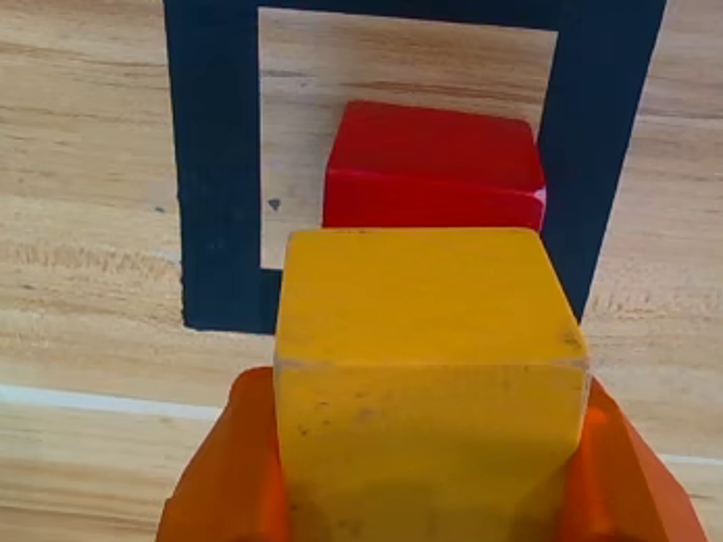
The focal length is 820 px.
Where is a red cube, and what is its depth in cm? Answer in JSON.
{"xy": [432, 165], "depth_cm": 15.1}
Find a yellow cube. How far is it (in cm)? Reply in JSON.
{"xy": [428, 384], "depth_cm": 11.0}
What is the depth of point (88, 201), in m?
0.197
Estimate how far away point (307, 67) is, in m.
0.175
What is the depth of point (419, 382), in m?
0.110
